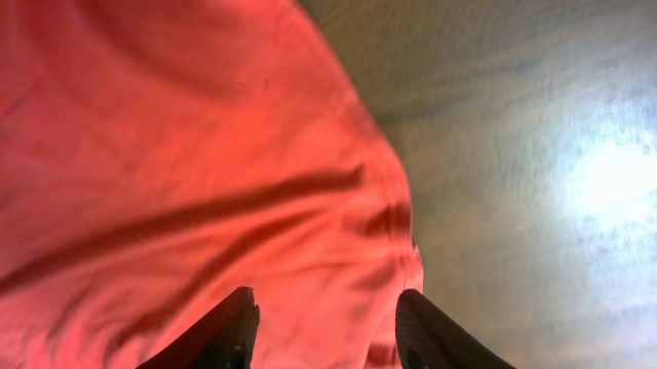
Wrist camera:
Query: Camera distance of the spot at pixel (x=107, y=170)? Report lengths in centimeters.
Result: about 25 centimeters
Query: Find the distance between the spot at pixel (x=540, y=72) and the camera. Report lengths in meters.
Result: about 0.17 meters
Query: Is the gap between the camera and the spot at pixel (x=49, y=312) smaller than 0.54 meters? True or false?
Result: true
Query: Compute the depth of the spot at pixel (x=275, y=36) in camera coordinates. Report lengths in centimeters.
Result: about 18 centimeters
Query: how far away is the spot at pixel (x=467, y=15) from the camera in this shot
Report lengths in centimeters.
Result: about 16 centimeters
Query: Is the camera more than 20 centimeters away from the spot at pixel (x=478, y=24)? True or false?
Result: false
